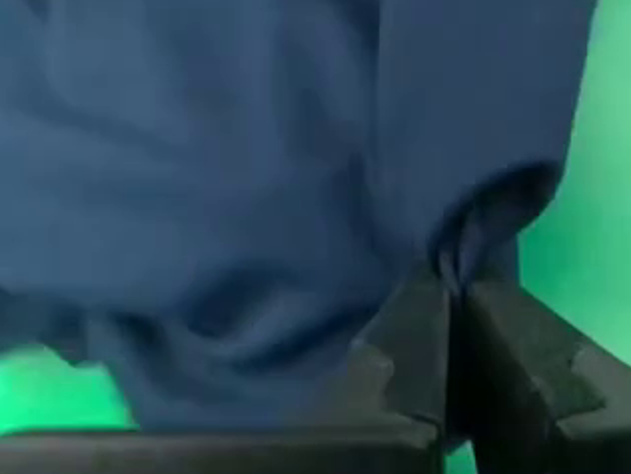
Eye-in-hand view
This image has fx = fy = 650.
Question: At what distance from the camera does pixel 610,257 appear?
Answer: Approximately 0.167 meters

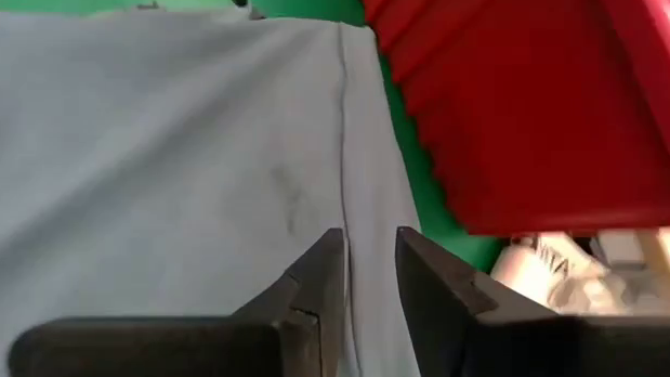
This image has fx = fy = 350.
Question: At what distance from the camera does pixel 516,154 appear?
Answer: Approximately 0.238 meters

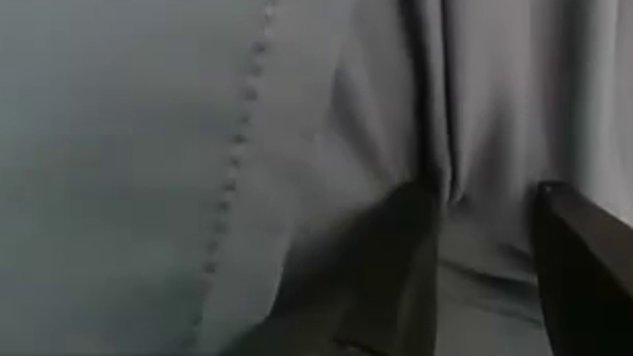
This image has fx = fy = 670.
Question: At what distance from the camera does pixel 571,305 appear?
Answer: Approximately 0.090 meters

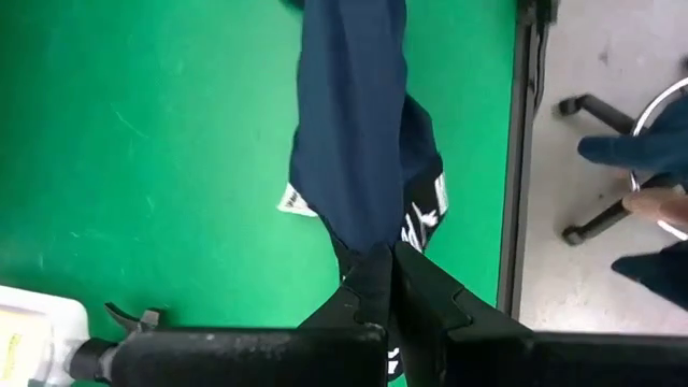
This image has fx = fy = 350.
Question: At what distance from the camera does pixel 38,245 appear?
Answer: Approximately 0.339 meters

